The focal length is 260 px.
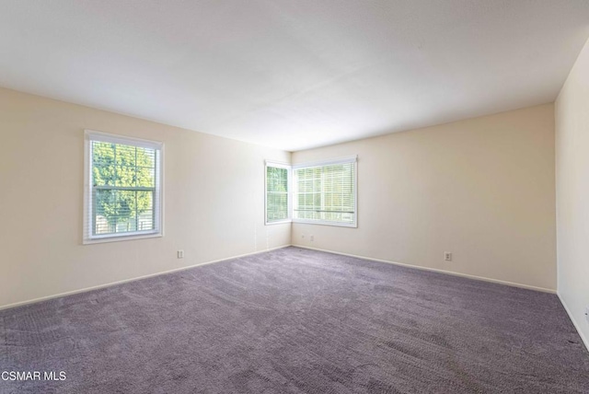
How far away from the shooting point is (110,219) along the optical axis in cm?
365

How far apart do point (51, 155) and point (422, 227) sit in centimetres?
539

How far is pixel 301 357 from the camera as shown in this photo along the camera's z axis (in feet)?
6.44

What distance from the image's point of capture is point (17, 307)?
2.83 m

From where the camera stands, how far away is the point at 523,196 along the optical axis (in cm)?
346

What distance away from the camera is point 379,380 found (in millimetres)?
1719

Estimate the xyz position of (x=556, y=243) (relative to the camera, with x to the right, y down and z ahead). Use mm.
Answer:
(3309, 587, 3244)

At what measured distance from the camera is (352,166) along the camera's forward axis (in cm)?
534

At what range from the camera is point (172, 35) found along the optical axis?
1948mm

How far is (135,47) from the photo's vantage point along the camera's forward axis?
2.10 meters

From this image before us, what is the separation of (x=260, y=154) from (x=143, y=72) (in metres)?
3.30

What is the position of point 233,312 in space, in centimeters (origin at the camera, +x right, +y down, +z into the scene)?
(-65, 123, 274)

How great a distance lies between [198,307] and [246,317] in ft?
2.00

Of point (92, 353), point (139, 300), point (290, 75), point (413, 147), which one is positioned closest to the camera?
point (92, 353)

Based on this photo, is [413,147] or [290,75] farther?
[413,147]

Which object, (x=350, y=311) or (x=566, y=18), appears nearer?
(x=566, y=18)

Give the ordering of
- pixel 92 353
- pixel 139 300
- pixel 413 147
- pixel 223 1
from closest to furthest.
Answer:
pixel 223 1, pixel 92 353, pixel 139 300, pixel 413 147

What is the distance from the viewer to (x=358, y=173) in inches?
205

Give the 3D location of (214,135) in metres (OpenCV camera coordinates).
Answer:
(-1.50, -1.16, 4.85)

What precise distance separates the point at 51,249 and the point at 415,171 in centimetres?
533

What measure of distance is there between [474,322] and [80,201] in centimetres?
478

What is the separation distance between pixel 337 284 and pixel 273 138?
3011mm

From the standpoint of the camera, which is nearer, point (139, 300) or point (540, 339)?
point (540, 339)
